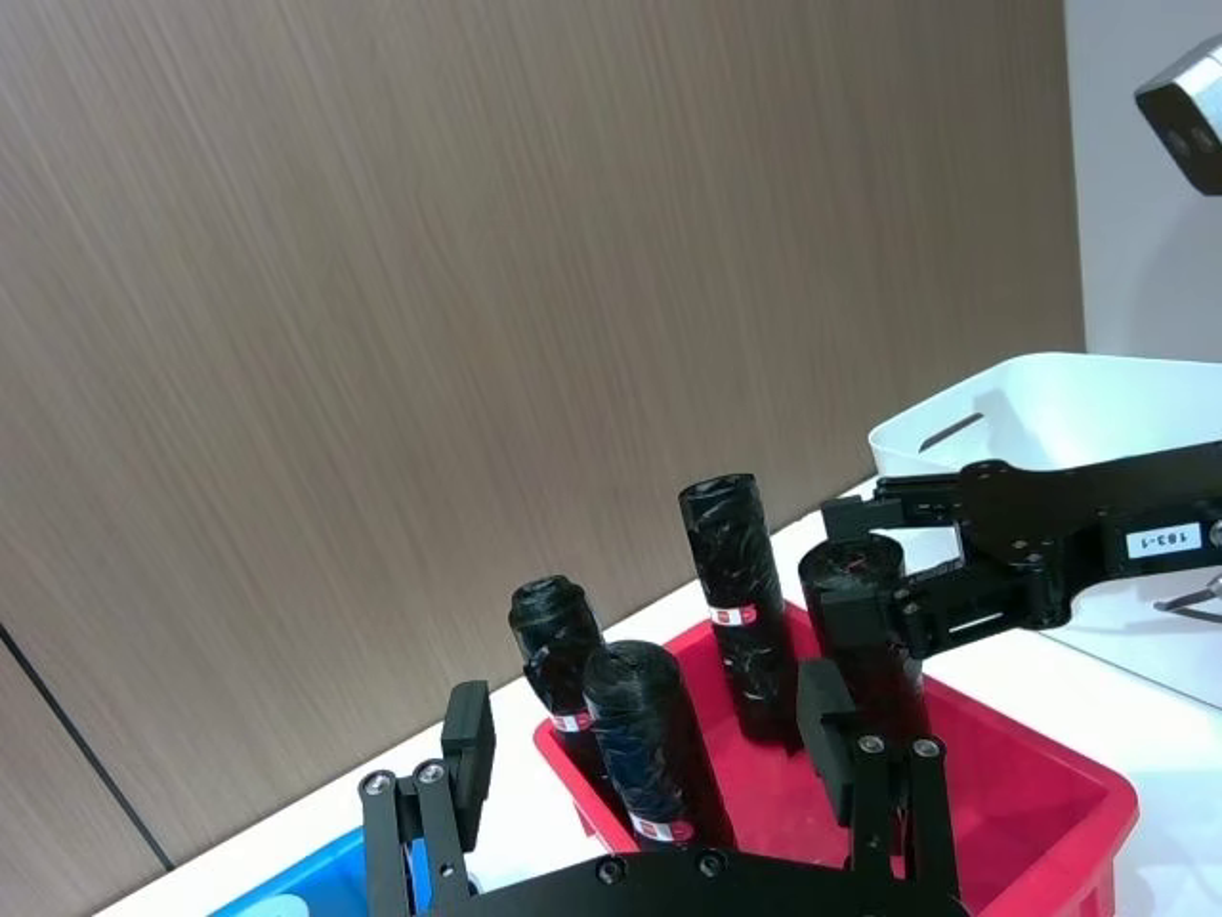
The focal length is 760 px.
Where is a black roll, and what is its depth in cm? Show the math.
Pixel: (646, 730)
Endpoints: (606, 765), (699, 735)
Apparent size = √((699 − 606)² + (765 − 735)²) = 98 px
Actual size ≈ 3.9 cm
Depth = focal length × actual size ÷ apparent size = 760 × 3.9 ÷ 98 = 30.2 cm
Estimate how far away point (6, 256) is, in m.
0.413
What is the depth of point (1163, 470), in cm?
25.6
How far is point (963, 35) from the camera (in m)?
0.686
